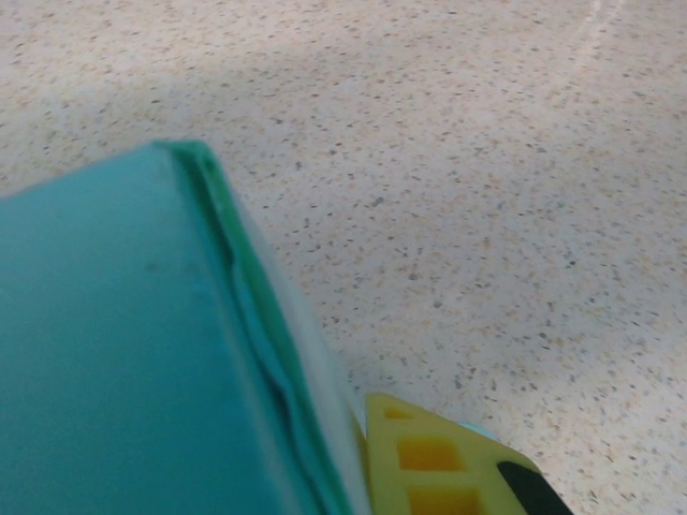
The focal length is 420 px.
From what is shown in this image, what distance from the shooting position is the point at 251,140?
23.0cm

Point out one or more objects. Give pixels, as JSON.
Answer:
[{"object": "layered panel", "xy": [107, 353]}]

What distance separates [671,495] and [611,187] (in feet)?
0.491

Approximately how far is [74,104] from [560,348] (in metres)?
0.286

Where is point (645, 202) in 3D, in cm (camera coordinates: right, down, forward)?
(16.4, -3.3, 22.7)

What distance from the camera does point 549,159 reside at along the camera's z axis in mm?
235

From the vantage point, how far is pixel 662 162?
0.782 feet

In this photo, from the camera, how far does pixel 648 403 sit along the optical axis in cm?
18.5

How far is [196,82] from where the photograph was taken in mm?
244

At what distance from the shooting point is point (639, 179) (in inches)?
9.17

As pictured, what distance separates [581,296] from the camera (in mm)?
204

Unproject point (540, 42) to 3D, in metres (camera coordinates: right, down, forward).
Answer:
(0.128, -0.144, 0.272)

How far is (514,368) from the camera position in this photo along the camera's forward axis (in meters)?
0.189

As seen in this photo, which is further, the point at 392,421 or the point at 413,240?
the point at 413,240

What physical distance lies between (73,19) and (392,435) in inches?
12.38

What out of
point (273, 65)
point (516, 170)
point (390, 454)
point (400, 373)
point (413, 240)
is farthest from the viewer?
point (273, 65)

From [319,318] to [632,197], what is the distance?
18.3 centimetres

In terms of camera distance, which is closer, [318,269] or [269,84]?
[318,269]
